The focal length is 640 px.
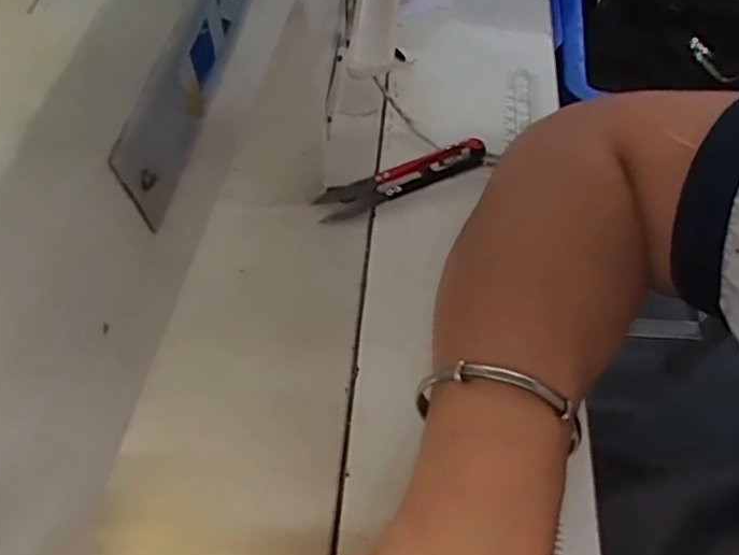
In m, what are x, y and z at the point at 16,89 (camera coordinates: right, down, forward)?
(-0.057, -0.030, 0.101)

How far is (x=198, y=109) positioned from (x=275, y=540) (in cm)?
19.2

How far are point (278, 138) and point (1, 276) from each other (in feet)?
0.795

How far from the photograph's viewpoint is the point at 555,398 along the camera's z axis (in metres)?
0.241

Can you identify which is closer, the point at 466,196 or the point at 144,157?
the point at 144,157

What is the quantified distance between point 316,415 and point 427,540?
107 millimetres

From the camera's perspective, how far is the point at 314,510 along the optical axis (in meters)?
0.278

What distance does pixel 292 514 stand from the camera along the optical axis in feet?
0.906

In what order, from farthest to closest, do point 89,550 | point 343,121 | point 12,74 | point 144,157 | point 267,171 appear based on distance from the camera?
1. point 343,121
2. point 267,171
3. point 89,550
4. point 144,157
5. point 12,74

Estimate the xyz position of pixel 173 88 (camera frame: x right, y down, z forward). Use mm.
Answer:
(-44, -42, 141)

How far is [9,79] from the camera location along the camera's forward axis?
0.101m

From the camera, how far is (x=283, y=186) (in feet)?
1.137

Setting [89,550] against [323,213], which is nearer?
[89,550]

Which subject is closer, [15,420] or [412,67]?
[15,420]

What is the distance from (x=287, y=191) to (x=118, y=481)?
0.167 m

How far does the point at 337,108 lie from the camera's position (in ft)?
1.314

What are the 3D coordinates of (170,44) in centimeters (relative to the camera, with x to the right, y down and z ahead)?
(-4.4, -5.2, 14.0)

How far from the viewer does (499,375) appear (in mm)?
241

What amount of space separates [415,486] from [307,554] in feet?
0.239

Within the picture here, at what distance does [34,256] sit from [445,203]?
0.284 m

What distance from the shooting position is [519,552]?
21.9 centimetres

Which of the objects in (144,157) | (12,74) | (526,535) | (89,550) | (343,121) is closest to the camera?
(12,74)

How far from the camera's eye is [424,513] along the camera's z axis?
22.0 centimetres
